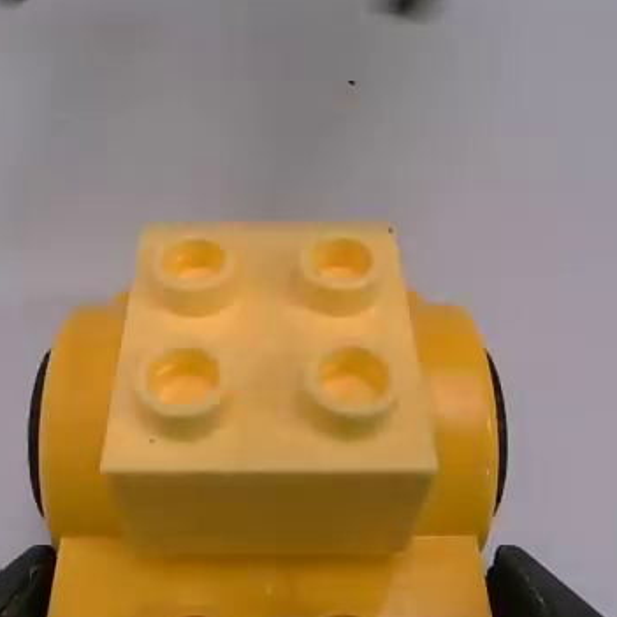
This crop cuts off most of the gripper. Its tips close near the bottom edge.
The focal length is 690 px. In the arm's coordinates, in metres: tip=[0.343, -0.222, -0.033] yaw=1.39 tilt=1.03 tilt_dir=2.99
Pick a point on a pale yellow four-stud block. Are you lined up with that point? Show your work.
Pale yellow four-stud block: at (266, 501)
Going straight down, the gripper lands at: (266, 589)
Error right in the picture ≈ 0.002 m
Error up in the picture ≈ 0.001 m
Picture right, in the arm's axes = (cos(yaw), sin(yaw)) = (cos(1.39), sin(1.39)) = (0.180, 0.984)
Picture up, in the arm's axes = (-sin(yaw), cos(yaw)) = (-0.984, 0.180)
Move = error right * picture right + error up * picture up = 0.002 * (0.180, 0.984) + 0.001 * (-0.984, 0.180) = (-0.001, 0.002) m
Goal = tip + move = (0.343, -0.222) + (-0.001, 0.002) = (0.342, -0.220) m
Length of the move = sqrt((-0.001)^2 + 0.002^2) = 0.002 m
Lined up (within 0.02 m)? 0.002 < 0.02, so yes
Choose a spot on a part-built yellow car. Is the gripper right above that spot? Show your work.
Part-built yellow car: at (266, 587)
Going straight down, the gripper lands at: (266, 589)
Error right in the picture ≈ 0.001 m
Error up in the picture ≈ -0.004 m
Picture right, in the arm's axes = (cos(yaw), sin(yaw)) = (cos(1.39), sin(1.39)) = (0.180, 0.984)
Picture up, in the arm's axes = (-sin(yaw), cos(yaw)) = (-0.984, 0.180)
Move = error right * picture right + error up * picture up = 0.001 * (0.180, 0.984) + (-0.004) * (-0.984, 0.180) = (0.004, 0.000) m
Goal = tip + move = (0.343, -0.222) + (0.004, 0.000) = (0.347, -0.222) m
Length of the move = sqrt(0.004^2 + 0.000^2) = 0.004 m
Lined up (within 0.02 m)? 0.004 < 0.02, so yes
